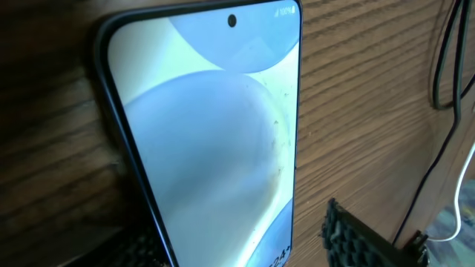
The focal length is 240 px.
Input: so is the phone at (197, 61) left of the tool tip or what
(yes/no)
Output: yes
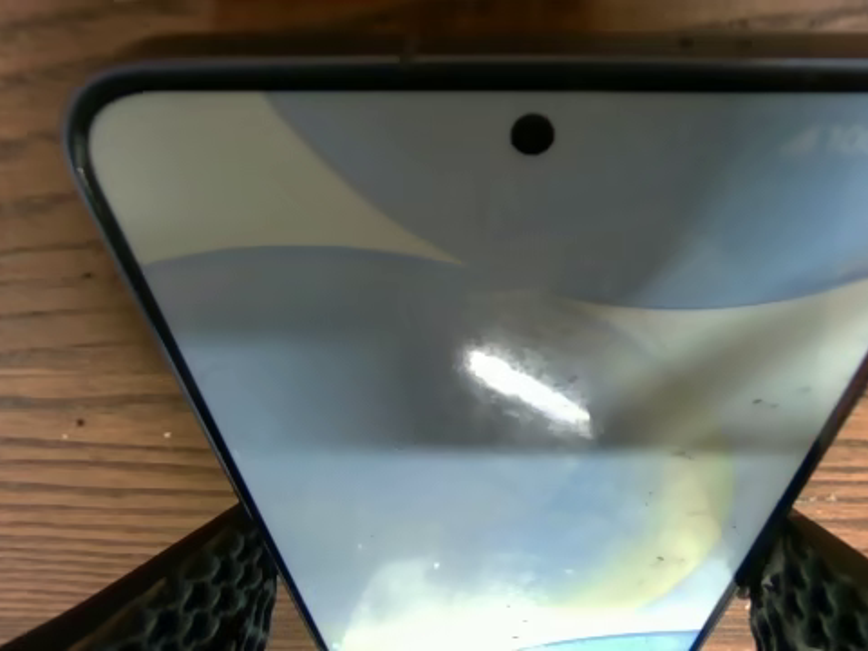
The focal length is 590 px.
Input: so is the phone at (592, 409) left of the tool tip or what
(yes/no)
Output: no
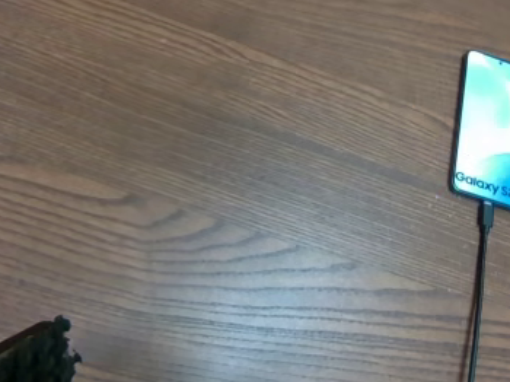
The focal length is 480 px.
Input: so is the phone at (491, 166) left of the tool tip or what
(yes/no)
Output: no
